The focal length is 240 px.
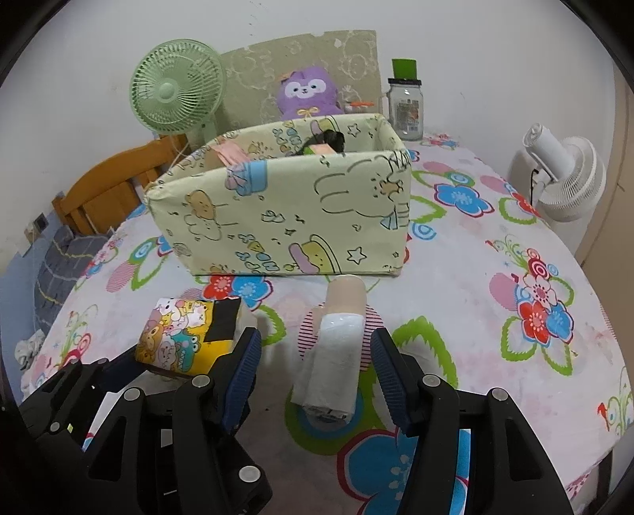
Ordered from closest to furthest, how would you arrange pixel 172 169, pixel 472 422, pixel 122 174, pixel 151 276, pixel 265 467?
pixel 472 422 → pixel 265 467 → pixel 172 169 → pixel 151 276 → pixel 122 174

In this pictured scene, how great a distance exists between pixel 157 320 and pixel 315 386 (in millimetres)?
107

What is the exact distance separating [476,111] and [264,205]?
69.3 centimetres

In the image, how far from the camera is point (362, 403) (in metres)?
0.121

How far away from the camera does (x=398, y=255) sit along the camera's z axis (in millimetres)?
164

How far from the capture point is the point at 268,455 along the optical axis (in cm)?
10.5

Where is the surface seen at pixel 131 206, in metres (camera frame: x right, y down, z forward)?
(-0.696, -0.247, 0.708)

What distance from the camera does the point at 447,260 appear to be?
0.613ft

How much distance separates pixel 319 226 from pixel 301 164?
43 mm

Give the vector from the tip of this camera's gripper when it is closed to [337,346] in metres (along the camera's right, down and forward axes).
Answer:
(0.011, 0.004, -0.001)

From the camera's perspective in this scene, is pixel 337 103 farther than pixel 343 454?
Yes

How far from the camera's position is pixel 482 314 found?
0.145m

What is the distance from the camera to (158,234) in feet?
0.985

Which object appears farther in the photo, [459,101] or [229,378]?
[459,101]

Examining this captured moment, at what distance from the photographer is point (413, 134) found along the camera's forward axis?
421mm

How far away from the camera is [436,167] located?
32.6cm

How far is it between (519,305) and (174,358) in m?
0.241

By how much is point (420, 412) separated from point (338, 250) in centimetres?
12.1

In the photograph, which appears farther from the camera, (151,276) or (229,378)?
(151,276)

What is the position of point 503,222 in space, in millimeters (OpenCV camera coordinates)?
(216, -57, 214)

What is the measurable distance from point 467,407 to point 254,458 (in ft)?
0.366

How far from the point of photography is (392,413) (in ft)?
0.253

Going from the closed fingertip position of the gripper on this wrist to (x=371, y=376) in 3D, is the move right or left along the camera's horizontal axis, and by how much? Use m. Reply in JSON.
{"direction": "right", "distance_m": 0.032}

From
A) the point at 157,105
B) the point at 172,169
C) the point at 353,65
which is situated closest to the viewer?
the point at 172,169

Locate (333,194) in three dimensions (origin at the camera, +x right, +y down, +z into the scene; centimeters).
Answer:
(1.1, -4.4, 13.6)

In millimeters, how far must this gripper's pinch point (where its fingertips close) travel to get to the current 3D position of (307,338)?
31

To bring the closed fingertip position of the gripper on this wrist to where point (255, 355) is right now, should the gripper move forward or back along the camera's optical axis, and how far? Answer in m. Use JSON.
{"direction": "back", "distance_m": 0.021}
